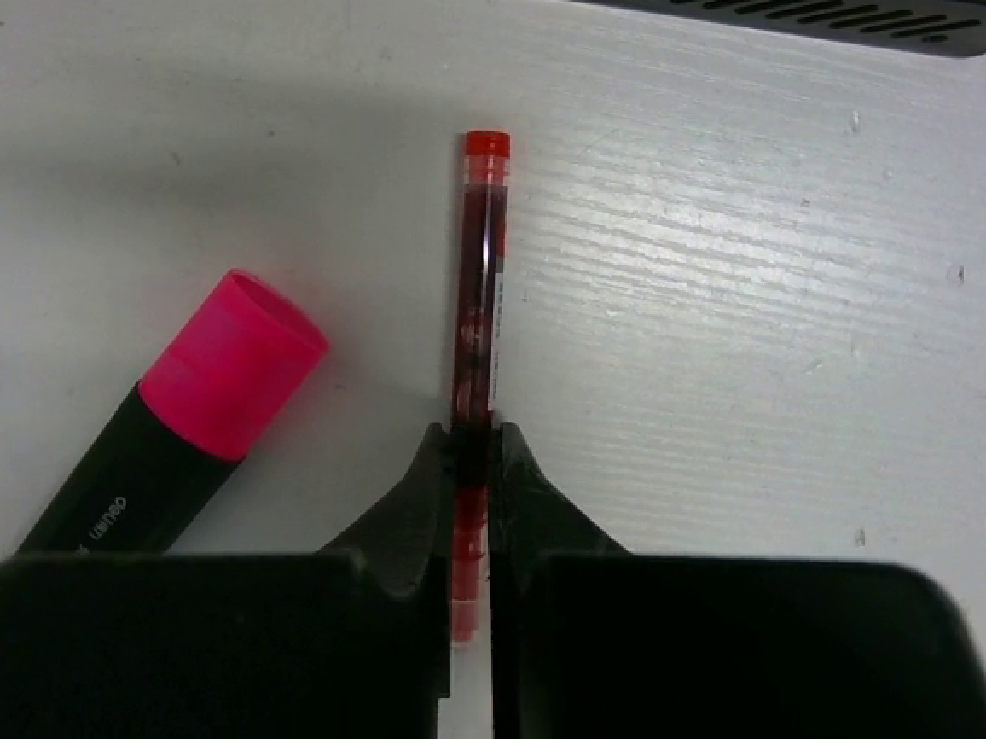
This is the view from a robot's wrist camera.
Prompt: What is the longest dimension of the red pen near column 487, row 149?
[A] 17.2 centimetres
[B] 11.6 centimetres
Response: B

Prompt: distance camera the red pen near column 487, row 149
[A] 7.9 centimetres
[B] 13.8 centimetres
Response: B

